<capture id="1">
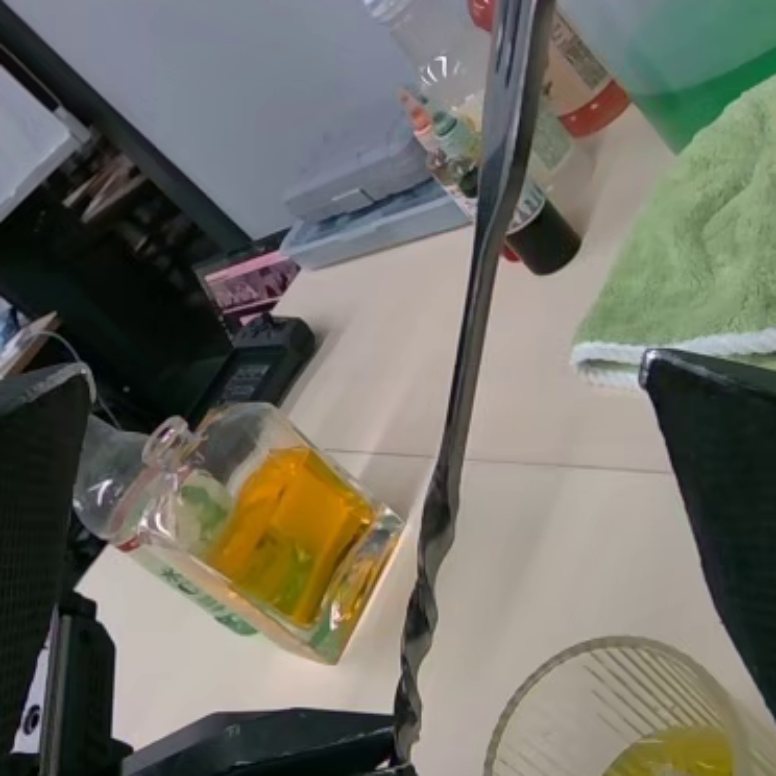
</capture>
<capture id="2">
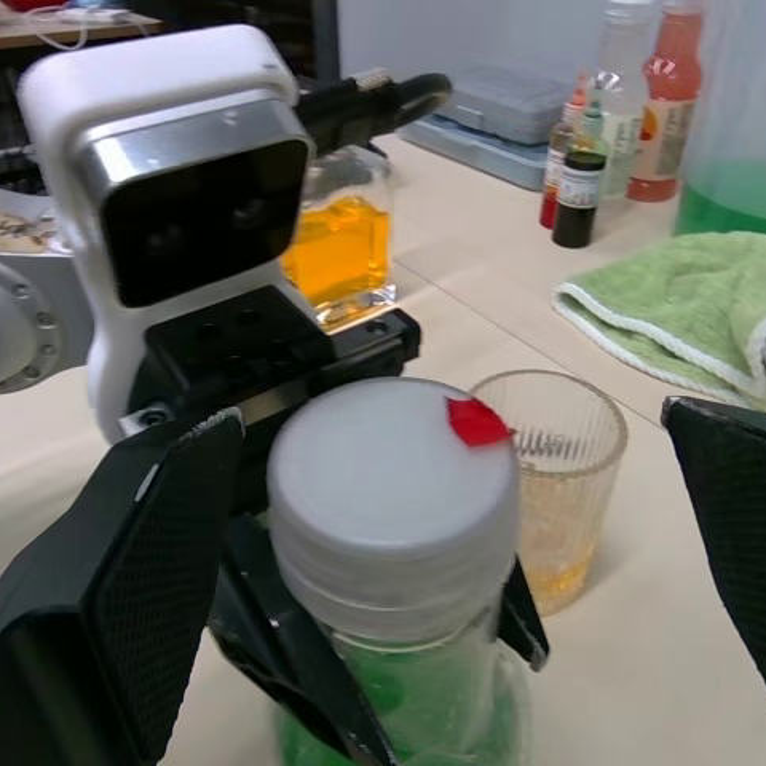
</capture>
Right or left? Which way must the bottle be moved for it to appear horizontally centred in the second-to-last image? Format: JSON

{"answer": "right"}

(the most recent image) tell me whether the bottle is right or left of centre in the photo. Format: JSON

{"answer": "right"}

